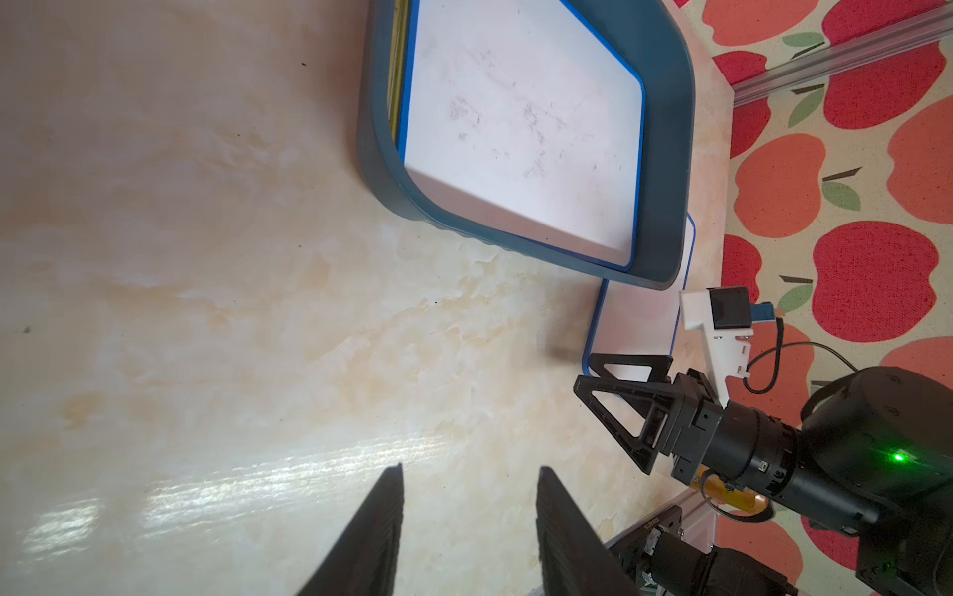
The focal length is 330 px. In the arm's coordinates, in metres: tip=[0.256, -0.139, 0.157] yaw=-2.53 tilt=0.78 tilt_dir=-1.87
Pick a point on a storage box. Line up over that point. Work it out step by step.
Storage box: at (664, 129)
Where the gripper would land: (330, 375)
Gap right in the image ≈ 0.353 m
Gap up in the image ≈ 0.218 m
Image right, in the arm's axes = (cos(yaw), sin(yaw)) = (cos(-2.53), sin(-2.53)) = (-0.819, -0.574)
Image up, in the arm's axes = (-sin(yaw), cos(yaw)) = (0.574, -0.819)
Move = gap right × image right + gap up × image up = 0.353 × (-0.819, -0.574) + 0.218 × (0.574, -0.819) = (-0.164, -0.381) m
New position = tip + move = (0.256, -0.139) + (-0.164, -0.381) = (0.092, -0.520) m
Length of the move = √((-0.164)² + (-0.381)²) = 0.415 m
Lined up already (within 0.02 m)? 0.415 ≥ 0.02, so no
